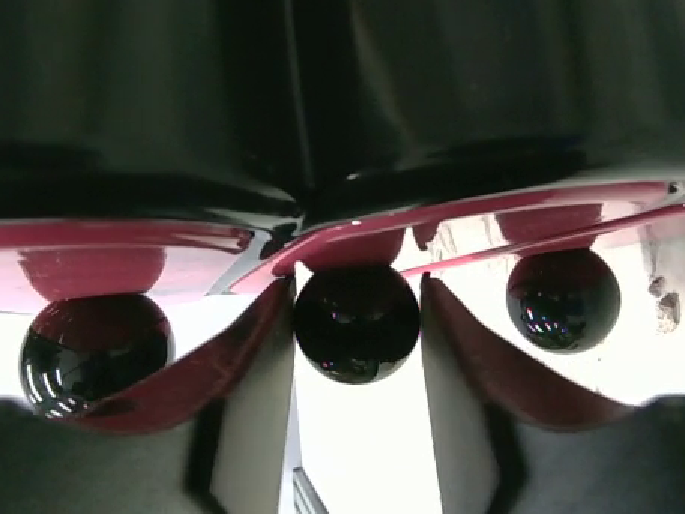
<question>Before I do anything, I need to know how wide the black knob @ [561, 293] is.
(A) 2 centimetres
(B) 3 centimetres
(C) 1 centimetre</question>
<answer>B</answer>
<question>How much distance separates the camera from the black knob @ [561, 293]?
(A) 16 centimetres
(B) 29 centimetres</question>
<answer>A</answer>
